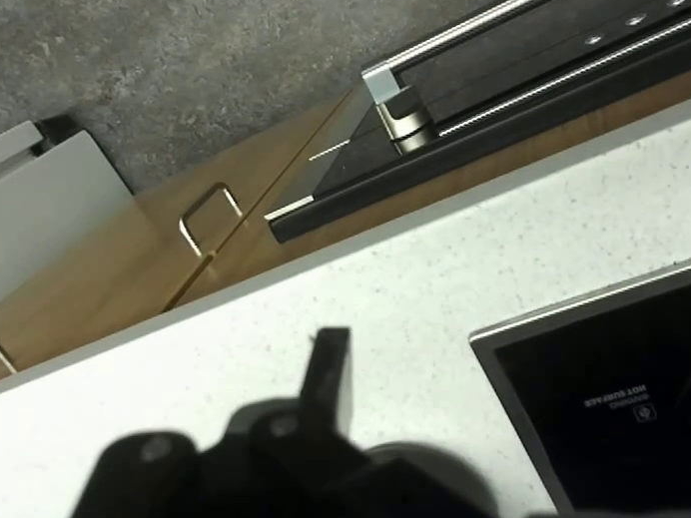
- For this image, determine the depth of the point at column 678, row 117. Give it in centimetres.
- Approximately 33.4 cm.
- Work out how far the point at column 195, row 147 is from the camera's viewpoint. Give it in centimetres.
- Approximately 140.7 cm.
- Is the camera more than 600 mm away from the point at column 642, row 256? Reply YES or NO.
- NO.
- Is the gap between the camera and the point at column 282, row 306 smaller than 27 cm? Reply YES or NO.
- NO.
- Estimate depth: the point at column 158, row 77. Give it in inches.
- Approximately 53.7 in.
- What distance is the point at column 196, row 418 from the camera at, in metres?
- Approximately 0.471 m.
